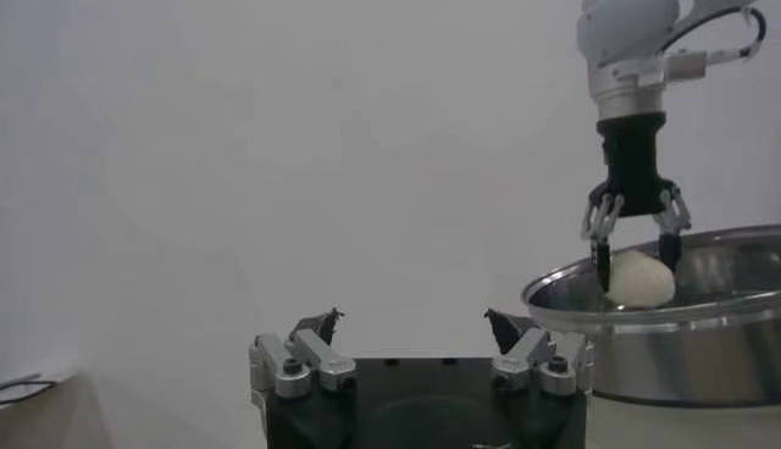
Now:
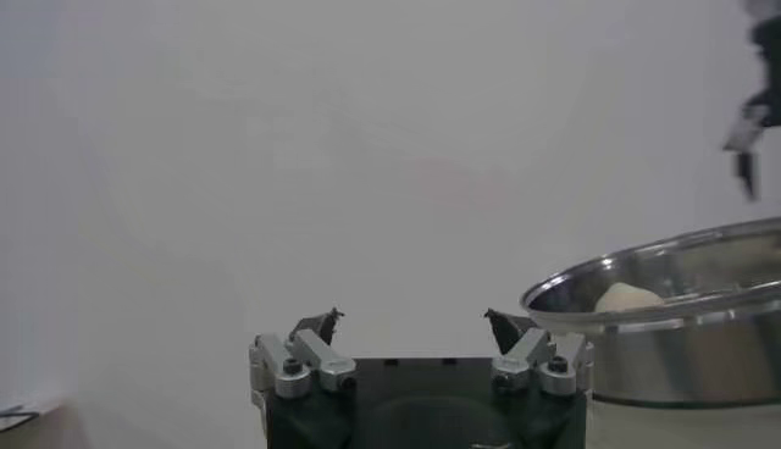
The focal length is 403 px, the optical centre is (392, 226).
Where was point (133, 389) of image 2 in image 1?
[145, 363]
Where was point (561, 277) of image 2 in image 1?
[562, 272]
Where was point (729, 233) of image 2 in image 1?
[730, 236]
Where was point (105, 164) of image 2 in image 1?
[118, 144]
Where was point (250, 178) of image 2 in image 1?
[261, 163]
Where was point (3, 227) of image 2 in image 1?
[19, 203]
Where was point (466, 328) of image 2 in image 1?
[468, 316]
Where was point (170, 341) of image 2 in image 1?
[180, 318]
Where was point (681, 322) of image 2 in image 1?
[676, 327]
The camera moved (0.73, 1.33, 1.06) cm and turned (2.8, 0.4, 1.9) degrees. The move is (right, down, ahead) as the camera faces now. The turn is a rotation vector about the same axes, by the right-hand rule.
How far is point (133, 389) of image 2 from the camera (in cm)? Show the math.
In image 1: (145, 363)
Lens distortion: small
Without the rotation = (145, 363) rotated by (-2.8, -0.4, -1.9) degrees = (142, 394)
Shift in x = 142 - 133 = 9 px, too small to triangulate
Estimated depth ≈ 62.0 cm
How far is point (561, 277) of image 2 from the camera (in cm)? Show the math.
In image 1: (562, 272)
Lens distortion: small
Without the rotation = (562, 272) rotated by (-2.8, -0.4, -1.9) degrees = (562, 286)
Shift in y = 286 - 277 = 9 px, too small to triangulate
Estimated depth ≈ 48.6 cm
